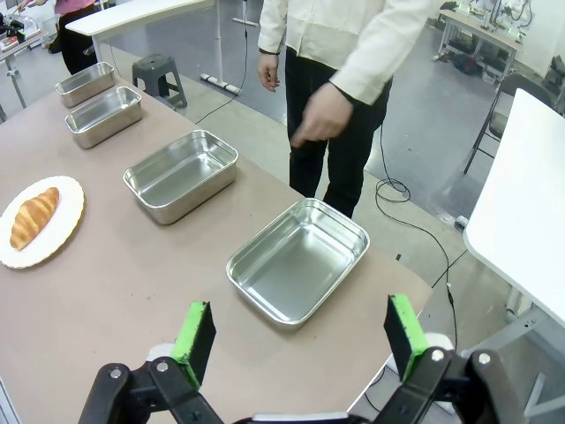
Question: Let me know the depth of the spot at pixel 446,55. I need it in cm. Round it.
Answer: Around 355cm.

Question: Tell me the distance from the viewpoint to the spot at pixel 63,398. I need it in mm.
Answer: Around 309mm.

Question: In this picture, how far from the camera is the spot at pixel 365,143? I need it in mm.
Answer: Around 1056mm.

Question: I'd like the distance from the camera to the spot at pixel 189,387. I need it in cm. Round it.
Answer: Around 9cm.

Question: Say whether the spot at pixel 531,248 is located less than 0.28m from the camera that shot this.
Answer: No.

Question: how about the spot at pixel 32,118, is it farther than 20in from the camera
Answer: Yes.

